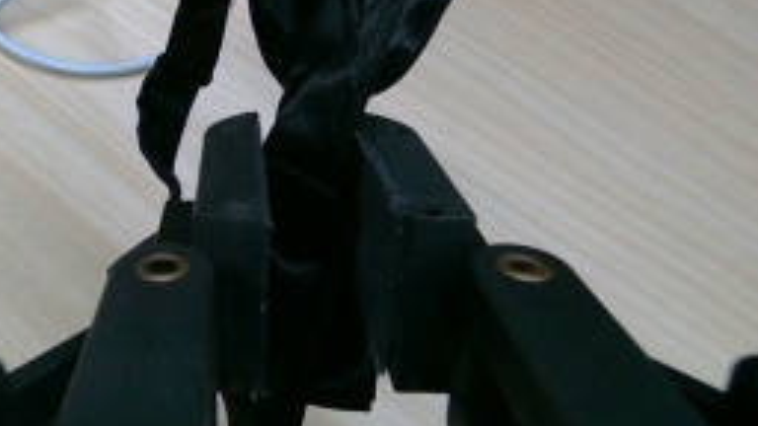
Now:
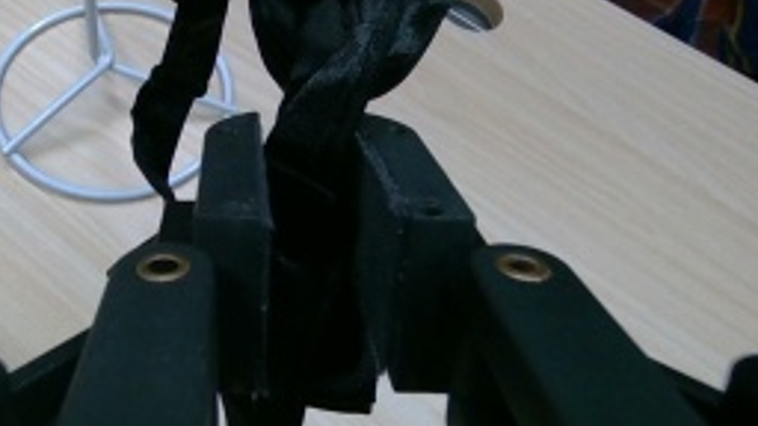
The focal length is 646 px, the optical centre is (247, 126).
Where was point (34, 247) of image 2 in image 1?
[12, 127]
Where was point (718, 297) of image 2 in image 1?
out of view
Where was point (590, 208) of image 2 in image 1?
[644, 83]
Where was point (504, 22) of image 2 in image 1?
out of view
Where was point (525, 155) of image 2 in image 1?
[571, 25]
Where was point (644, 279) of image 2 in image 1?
[703, 160]
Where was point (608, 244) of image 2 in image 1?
[663, 122]
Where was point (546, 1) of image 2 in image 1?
out of view
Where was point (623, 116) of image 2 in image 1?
out of view
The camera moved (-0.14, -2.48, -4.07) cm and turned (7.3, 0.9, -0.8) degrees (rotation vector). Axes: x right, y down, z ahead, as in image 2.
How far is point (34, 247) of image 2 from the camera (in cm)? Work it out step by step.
In image 1: (12, 127)
Lens distortion: small
Corrected for the turn = (12, 127) rotated by (-7.3, -0.9, 0.8) degrees = (-2, 207)
Shift in y = 207 - 247 = -40 px
Pixels from centre = 207 - 126 = 81 px
Depth = (focal length * move down - pixels from centre * move ahead) / shift = (646 * (-2.48) - 81 * (-4.07)) / (-40) = (-1602.08 - (-329.67)) / (-40) = -1272.41 / (-40) = 31.8 cm
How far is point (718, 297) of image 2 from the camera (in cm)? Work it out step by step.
In image 1: out of view, so can't triangulate
Depth by eye: about 34.6 cm
